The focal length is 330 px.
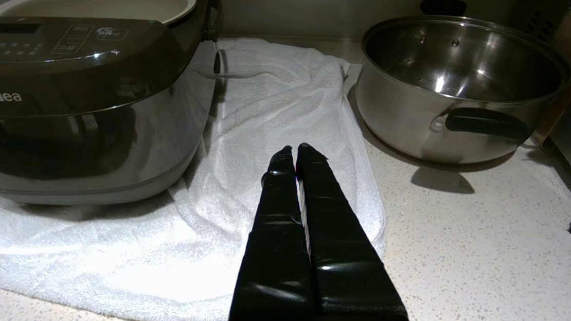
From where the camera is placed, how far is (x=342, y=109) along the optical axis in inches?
20.94

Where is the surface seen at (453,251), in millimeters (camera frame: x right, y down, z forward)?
(187, 102, 373)

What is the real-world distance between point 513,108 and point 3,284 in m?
0.57

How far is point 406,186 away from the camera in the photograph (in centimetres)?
43.4

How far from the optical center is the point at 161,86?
29.1 centimetres

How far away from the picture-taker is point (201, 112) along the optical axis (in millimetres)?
393

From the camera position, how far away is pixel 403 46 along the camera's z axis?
0.55 metres

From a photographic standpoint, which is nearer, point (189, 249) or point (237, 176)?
point (189, 249)

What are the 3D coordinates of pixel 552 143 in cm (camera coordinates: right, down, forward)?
(39.0, -2.4, 49.7)

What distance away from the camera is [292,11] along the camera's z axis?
651 mm

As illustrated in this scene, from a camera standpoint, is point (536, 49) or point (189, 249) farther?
point (536, 49)

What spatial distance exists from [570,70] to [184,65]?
18.99 inches

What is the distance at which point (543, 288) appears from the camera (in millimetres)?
349

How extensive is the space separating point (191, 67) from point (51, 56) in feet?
0.40

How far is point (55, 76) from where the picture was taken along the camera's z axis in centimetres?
24.4

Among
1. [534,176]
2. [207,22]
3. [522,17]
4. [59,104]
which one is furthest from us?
[522,17]

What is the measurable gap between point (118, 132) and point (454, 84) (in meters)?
0.50

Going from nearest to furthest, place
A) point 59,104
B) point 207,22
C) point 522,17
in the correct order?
point 59,104
point 207,22
point 522,17

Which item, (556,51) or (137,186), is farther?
(556,51)

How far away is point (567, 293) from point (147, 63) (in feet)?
1.53

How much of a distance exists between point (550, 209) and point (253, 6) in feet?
1.90

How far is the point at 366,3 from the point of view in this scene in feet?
2.07

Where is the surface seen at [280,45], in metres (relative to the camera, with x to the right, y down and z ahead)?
(-0.011, -0.222, 0.644)
